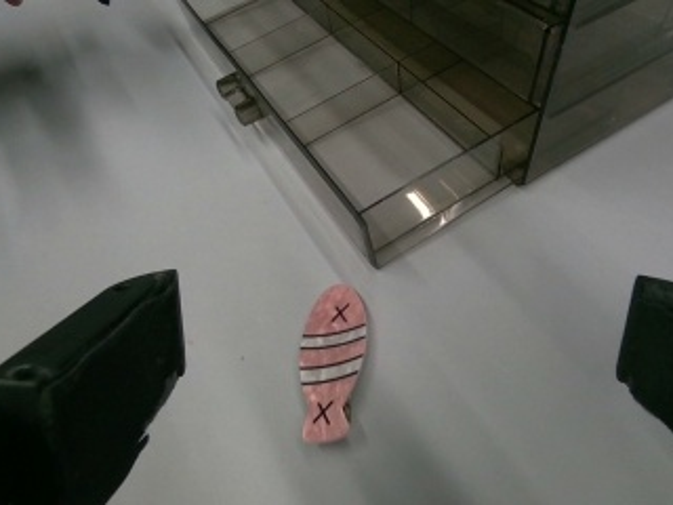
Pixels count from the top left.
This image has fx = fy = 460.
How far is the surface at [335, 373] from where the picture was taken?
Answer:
151 mm.
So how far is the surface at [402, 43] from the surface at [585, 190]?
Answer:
114 mm.
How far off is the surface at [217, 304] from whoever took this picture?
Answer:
180 mm.
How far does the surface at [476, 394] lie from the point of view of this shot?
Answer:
144 mm.
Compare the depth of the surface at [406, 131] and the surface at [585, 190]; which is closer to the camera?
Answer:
The surface at [585, 190].
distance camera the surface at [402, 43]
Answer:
227 mm.
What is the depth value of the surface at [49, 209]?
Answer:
228 mm.
